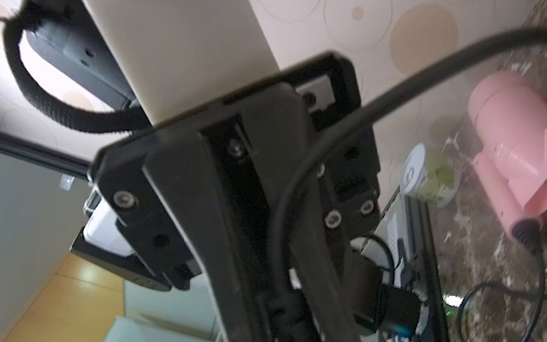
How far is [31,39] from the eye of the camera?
0.18 meters

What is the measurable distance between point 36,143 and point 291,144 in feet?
3.02

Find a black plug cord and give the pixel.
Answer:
[291,327]

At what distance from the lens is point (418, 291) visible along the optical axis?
0.48 meters

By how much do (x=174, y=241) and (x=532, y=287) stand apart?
1.063 ft

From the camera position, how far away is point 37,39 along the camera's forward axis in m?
0.18

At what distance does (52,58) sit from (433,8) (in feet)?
1.70

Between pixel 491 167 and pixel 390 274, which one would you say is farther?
pixel 390 274

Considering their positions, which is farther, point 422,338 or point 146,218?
point 422,338

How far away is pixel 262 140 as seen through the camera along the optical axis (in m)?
0.11

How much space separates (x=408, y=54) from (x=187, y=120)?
533mm

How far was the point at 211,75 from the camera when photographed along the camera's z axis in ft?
0.45

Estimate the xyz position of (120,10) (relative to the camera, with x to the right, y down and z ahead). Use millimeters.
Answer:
(-41, -40, 113)

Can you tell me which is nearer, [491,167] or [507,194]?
[507,194]

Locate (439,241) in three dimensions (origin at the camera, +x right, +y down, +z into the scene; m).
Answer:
(0.245, 0.097, 0.490)

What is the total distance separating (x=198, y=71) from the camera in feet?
0.44

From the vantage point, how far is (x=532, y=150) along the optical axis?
28.9 centimetres

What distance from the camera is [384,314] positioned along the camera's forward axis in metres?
0.44
